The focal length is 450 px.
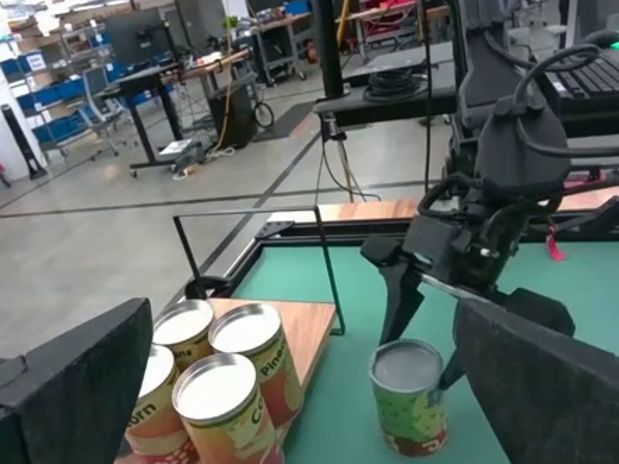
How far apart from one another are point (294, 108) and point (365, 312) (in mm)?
5188

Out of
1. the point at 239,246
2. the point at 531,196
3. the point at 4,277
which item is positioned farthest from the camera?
the point at 4,277

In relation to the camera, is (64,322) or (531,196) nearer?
(531,196)

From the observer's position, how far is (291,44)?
575.6 cm

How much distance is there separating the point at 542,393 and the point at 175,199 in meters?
3.96

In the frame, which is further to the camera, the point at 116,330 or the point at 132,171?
the point at 132,171

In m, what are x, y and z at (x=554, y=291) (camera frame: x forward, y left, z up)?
(0.581, -0.296, -0.073)

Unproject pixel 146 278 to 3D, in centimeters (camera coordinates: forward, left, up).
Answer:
(270.8, 101.6, -29.0)

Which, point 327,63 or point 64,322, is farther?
point 64,322

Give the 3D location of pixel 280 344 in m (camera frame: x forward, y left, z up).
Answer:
(0.397, 0.027, -0.099)

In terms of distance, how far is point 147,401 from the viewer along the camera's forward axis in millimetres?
351

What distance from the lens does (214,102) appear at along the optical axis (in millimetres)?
4743

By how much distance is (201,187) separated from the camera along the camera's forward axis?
3953mm

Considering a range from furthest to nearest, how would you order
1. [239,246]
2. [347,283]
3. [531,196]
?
[239,246]
[347,283]
[531,196]

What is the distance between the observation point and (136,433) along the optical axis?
359 millimetres

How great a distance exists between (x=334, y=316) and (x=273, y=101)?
18.023 feet

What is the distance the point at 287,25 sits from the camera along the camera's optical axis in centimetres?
562.0

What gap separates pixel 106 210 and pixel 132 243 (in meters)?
0.95

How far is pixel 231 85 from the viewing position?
4.71 metres

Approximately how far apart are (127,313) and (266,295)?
0.61m

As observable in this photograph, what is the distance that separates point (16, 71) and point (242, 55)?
283.1 cm

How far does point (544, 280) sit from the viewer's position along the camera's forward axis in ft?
1.98

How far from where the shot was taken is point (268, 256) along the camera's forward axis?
79.9 cm
